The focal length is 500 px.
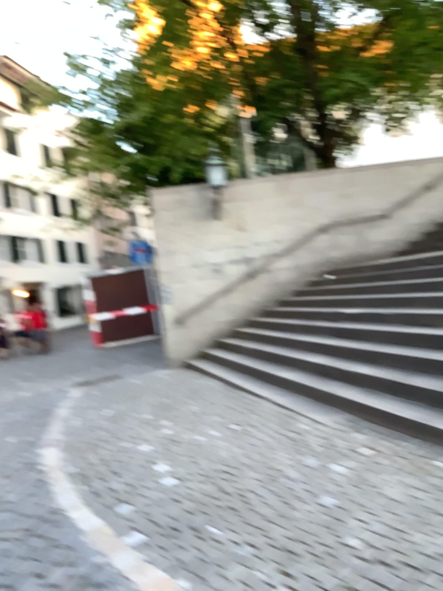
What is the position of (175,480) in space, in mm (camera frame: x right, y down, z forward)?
(-333, 1409, 3664)

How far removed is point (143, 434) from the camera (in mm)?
4781

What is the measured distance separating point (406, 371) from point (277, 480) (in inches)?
75.4

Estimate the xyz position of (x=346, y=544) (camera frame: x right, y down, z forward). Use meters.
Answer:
(0.62, 1.26, 2.45)

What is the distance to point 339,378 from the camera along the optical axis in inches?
194

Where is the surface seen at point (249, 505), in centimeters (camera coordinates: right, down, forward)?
(18, 134, 307)

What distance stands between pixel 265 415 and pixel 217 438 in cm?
59

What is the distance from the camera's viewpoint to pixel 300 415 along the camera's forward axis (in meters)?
4.58

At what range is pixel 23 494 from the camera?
3.84 metres

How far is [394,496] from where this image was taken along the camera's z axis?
289 centimetres

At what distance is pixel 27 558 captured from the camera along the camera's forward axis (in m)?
2.90

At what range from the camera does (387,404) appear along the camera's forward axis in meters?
4.18

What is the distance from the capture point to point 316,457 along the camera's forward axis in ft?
12.0

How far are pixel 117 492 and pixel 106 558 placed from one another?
90cm

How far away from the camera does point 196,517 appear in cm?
305
